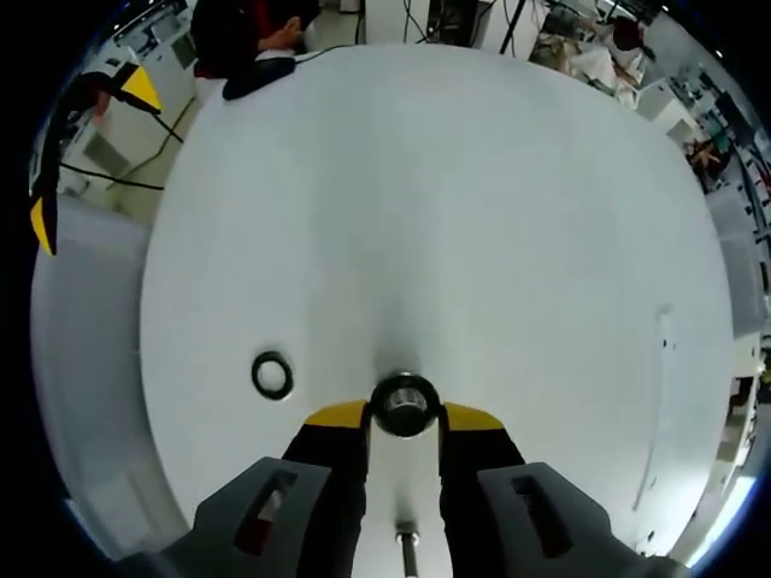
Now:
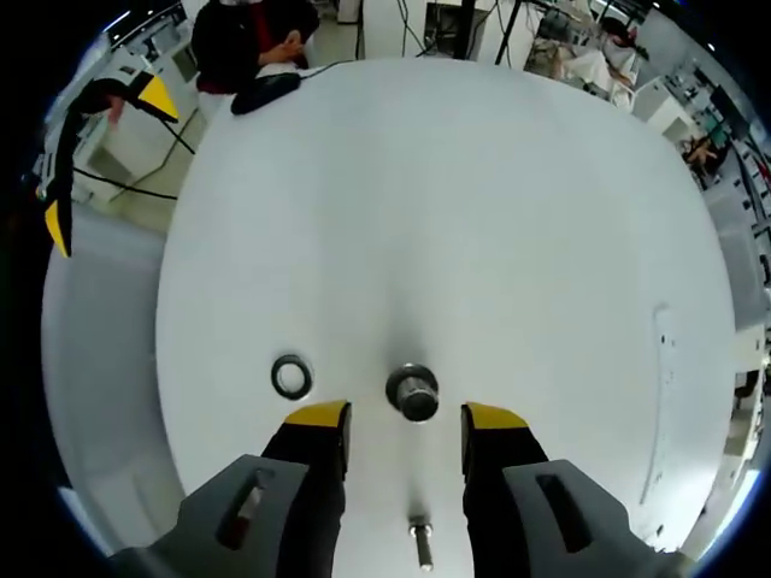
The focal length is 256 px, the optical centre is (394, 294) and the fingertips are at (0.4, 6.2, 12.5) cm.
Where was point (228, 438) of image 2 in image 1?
[213, 438]
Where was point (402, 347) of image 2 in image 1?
[393, 349]
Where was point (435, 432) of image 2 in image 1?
[426, 440]
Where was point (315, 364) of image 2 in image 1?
[297, 362]
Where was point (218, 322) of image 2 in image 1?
[200, 315]
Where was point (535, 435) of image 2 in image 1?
[511, 437]
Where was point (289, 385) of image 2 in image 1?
[270, 384]
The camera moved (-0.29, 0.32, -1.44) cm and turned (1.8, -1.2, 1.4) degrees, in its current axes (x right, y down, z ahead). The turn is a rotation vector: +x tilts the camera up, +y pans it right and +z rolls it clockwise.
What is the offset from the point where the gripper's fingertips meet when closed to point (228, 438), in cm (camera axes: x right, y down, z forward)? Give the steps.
Match in image 1: (213, 438)
Lens distortion: too large to triangulate
Depth by eye ≈ 16.2 cm
Right of the camera ≈ -14.6 cm
Down from the camera ≈ 12.6 cm
From the fingertips = (right, down, depth) − fingertips = (-14.6, 12.6, 16.2) − (0.4, 6.2, 12.5) = (-15.0, 6.4, 3.7) cm
Would the fingertips close on that exact spot? no
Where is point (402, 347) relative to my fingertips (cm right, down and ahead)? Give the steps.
Match in image 1: (393, 349)
Lens distortion: small
Without the rotation = (393, 349) rotated by (-1.8, 1.2, -1.4) degrees = (400, 357)
Shift in y = 357 − 347 = 10 px
Pixels from centre = 357 − 294 = 63 px
Depth = (focal length × move down − pixels from centre × move ahead) ÷ shift = (256 × 0.32 − 63 × (-1.44)) ÷ 10 = (81.92 − (-90.72)) ÷ 10 = 172.64 ÷ 10 = 17.3 cm
Right of the camera = (x − centre x) × depth ÷ focal length = (402 − 394) × 17.3 ÷ 256 = 0.5 cm
Down from the camera = (y − centre y) × depth ÷ focal length = (347 − 294) × 17.3 ÷ 256 = 3.6 cm
From the fingertips = (right, down, depth) − fingertips = (0.5, 3.6, 17.3) − (0.4, 6.2, 12.5) = (0.1, -2.6, 4.8) cm
Would the fingertips close on that exact spot? no
